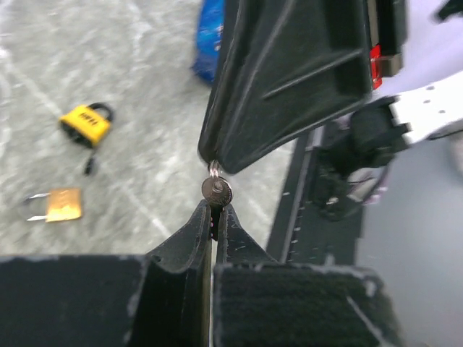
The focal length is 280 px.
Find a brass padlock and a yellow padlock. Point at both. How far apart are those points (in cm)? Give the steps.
Brass padlock: pixel (64, 204), depth: about 31.1 cm
Yellow padlock: pixel (85, 123), depth: about 34.2 cm
Offset in the image plane: about 9.7 cm
Depth offset = 34.2 - 31.1 = 3.1 cm
Total distance = sqrt(offset in the image plane^2 + depth offset^2) = sqrt(9.7^2 + 3.1^2) = 10.2 cm
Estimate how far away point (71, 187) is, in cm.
33.3
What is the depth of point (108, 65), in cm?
42.1
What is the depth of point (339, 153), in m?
0.472
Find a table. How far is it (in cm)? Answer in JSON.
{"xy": [145, 72], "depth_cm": 44.2}
